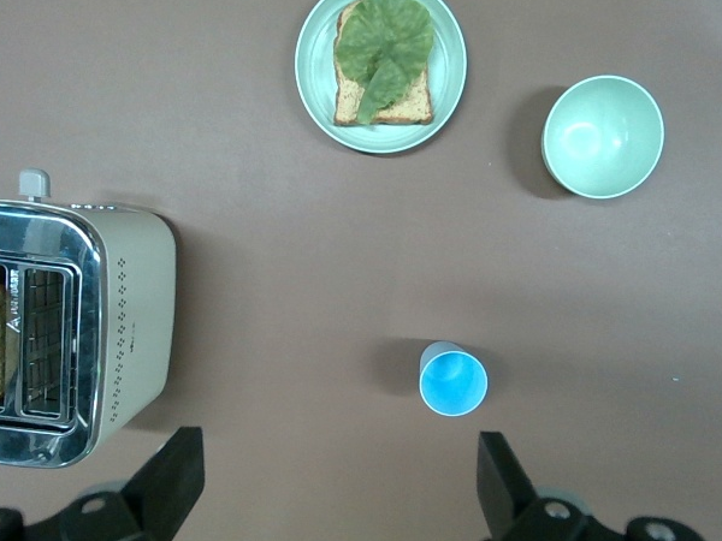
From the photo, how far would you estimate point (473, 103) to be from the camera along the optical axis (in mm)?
571

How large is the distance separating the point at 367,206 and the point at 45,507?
0.607 meters

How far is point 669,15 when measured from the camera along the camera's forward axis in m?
0.555

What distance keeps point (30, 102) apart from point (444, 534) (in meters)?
0.777

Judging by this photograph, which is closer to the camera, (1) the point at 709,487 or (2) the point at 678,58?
(2) the point at 678,58

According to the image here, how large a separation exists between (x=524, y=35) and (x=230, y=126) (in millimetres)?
374

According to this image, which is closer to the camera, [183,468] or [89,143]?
[183,468]

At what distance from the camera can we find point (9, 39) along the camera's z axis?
57.4 cm

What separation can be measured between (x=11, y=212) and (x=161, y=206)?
189 mm

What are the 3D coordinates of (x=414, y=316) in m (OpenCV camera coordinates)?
(0.069, 0.060, 0.601)

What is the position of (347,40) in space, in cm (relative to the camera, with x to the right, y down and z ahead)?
(-1.6, -26.5, 54.1)

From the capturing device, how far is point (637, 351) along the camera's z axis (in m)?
0.599

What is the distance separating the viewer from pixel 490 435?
0.141 metres

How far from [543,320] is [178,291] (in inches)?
18.61

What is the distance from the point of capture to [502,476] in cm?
11.9

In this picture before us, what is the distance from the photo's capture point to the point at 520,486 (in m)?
0.114

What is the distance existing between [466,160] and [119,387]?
467 mm

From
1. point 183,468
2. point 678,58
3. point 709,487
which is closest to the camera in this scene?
point 183,468

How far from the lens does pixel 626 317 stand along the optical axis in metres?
0.595

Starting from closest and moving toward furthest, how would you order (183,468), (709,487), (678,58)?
1. (183,468)
2. (678,58)
3. (709,487)

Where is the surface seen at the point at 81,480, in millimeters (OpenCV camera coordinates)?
(-384, 288, 636)

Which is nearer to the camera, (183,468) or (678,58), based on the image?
(183,468)

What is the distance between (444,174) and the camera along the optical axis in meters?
0.581
